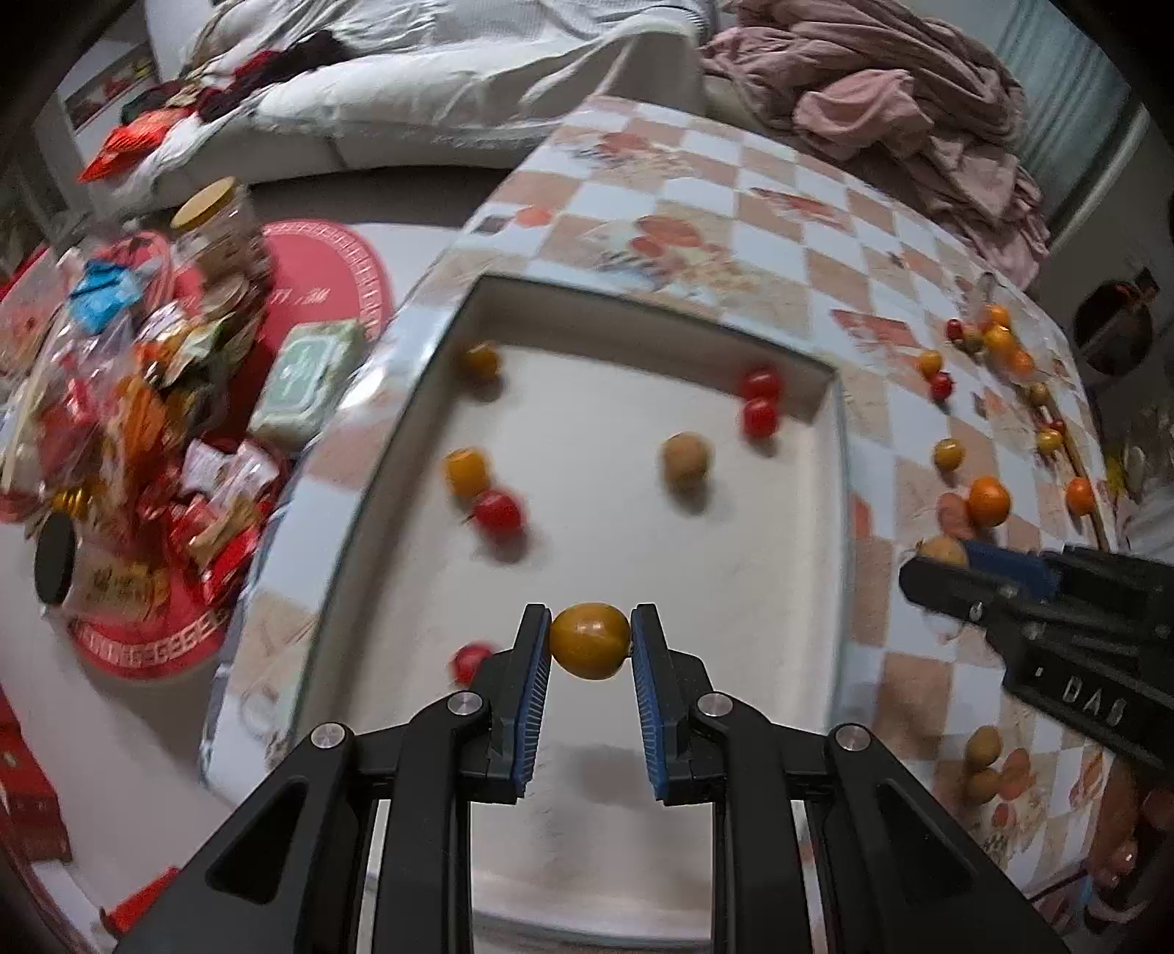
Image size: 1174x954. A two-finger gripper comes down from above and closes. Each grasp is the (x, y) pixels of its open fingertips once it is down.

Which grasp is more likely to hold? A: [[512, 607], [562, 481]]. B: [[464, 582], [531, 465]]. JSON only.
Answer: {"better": "B", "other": "slips"}

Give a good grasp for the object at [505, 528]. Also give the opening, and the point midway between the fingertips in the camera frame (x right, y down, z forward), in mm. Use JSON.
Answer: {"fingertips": [[453, 535], [548, 509]], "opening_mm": 44, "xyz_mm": [-40, 9, 198]}

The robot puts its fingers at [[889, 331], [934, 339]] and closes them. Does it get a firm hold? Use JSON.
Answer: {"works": false, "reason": "misses"}

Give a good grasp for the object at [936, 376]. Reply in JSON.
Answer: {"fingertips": [[908, 374], [955, 384]]}

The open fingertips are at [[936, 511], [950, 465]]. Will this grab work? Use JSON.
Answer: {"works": false, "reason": "finger_hits_object"}

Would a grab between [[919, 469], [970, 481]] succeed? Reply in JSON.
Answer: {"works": false, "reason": "slips"}

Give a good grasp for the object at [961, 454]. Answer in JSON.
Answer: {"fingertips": [[938, 479], [946, 437]]}

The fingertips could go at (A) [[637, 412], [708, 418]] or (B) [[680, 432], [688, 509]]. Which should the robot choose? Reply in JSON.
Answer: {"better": "B", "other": "misses"}

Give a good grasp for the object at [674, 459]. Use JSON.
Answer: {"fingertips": [[639, 445], [719, 495]]}

